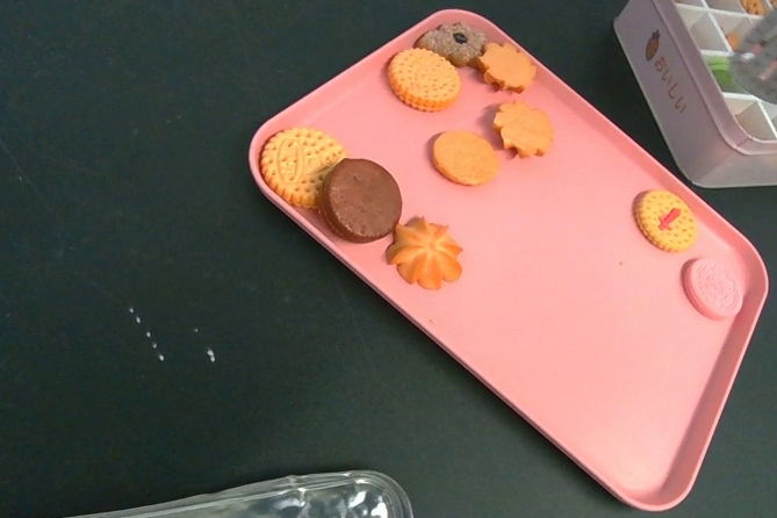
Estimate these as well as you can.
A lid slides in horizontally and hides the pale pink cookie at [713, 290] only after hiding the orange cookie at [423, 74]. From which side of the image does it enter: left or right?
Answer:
left
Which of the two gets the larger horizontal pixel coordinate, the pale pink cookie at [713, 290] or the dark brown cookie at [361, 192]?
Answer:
the pale pink cookie
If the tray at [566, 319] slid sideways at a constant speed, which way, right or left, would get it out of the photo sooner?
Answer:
right
